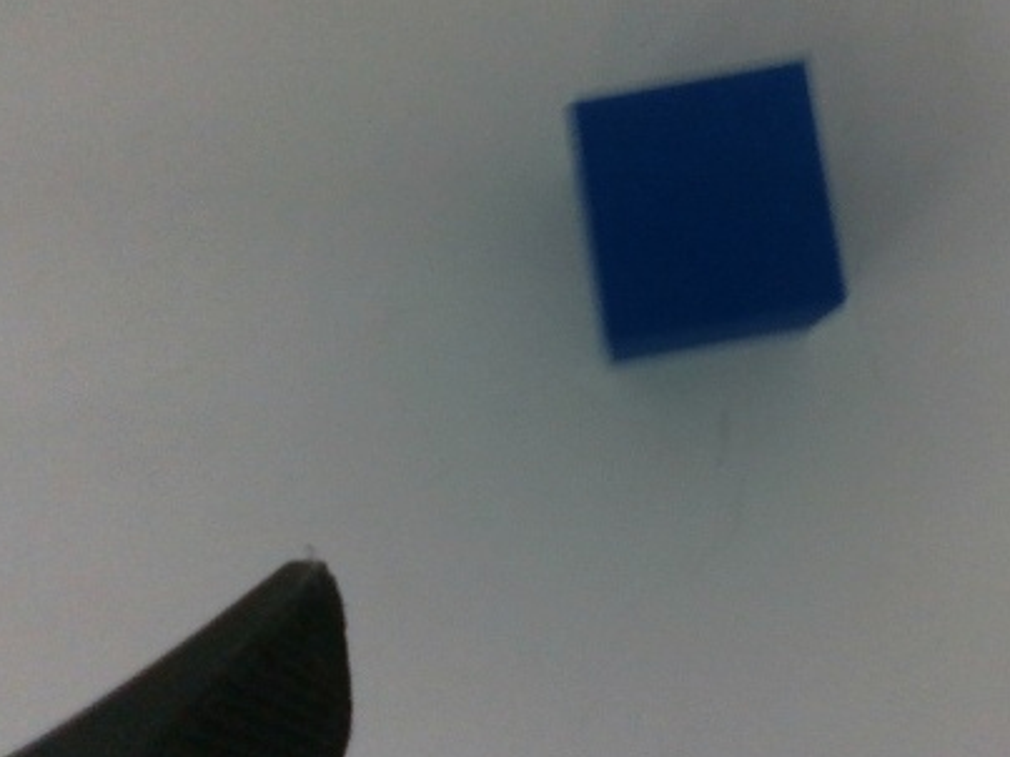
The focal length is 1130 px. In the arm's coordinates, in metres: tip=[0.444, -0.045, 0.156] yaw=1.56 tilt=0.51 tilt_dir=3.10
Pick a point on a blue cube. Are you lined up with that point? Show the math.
Blue cube: at (715, 259)
Where the gripper would land: (642, 591)
Error right in the image ≈ 0.013 m
Error up in the image ≈ 0.067 m
Image right, in the arm's axes = (cos(yaw), sin(yaw)) = (cos(1.56), sin(1.56)) = (0.011, 1.000)
Image up, in the arm's axes = (-sin(yaw), cos(yaw)) = (-1.000, 0.011)
Move = error right × image right + error up × image up = 0.013 × (0.011, 1.000) + 0.067 × (-1.000, 0.011) = (-0.067, 0.014) m
Goal = tip + move = (0.444, -0.045) + (-0.067, 0.014) = (0.377, -0.031) m
Distance to move = √((-0.067)² + 0.014²) = 0.068 m
Lined up (within 0.02 m)? 0.068 ≥ 0.02, so no
